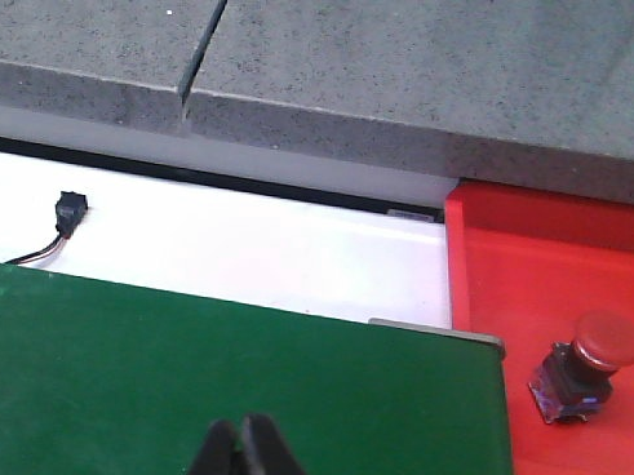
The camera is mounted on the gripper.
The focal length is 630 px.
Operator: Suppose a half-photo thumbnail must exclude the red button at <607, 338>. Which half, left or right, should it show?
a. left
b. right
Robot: a.
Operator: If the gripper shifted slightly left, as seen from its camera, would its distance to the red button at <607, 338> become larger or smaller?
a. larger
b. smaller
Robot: a.
